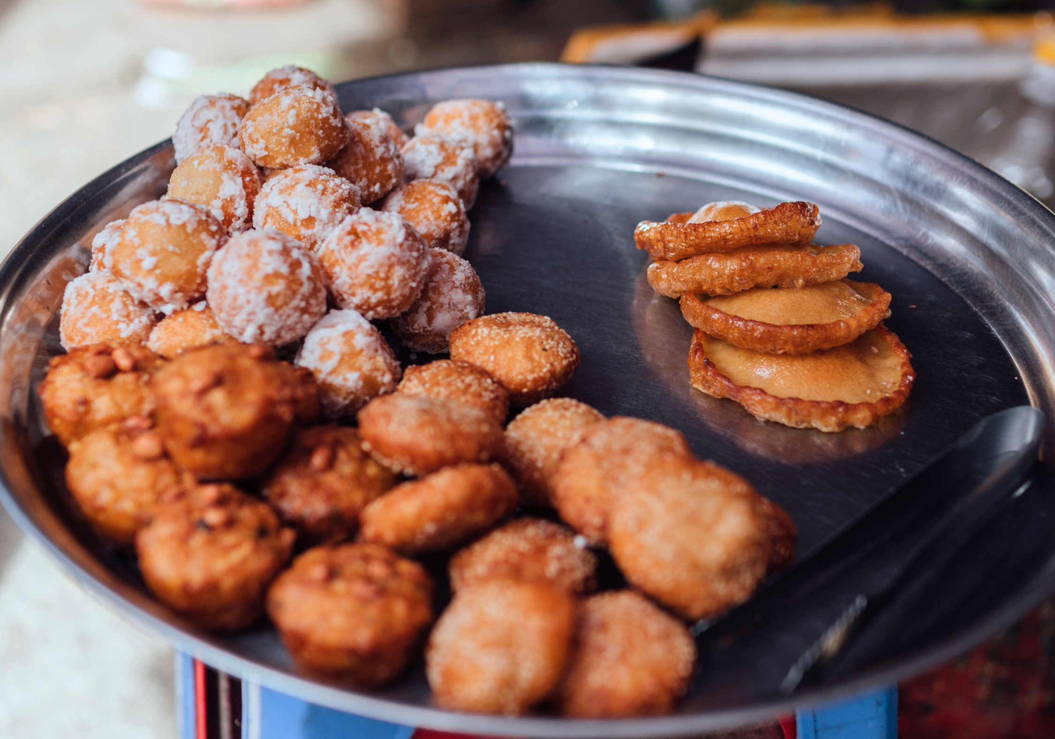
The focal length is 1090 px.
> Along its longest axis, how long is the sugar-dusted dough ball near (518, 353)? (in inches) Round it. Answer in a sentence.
From one end to the other, the sugar-dusted dough ball near (518, 353) is roughly 2 in.
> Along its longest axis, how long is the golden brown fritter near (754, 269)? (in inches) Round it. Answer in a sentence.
From one end to the other, the golden brown fritter near (754, 269) is roughly 3 in.
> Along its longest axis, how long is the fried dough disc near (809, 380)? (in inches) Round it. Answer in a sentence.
From one end to the other, the fried dough disc near (809, 380) is roughly 3 in.
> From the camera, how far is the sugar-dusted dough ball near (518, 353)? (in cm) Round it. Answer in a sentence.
Relative to the camera, the sugar-dusted dough ball near (518, 353) sits at a depth of 41 cm.
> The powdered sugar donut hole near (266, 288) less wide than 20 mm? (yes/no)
No.
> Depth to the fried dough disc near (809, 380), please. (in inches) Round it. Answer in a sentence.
The fried dough disc near (809, 380) has a depth from the camera of 17 in.
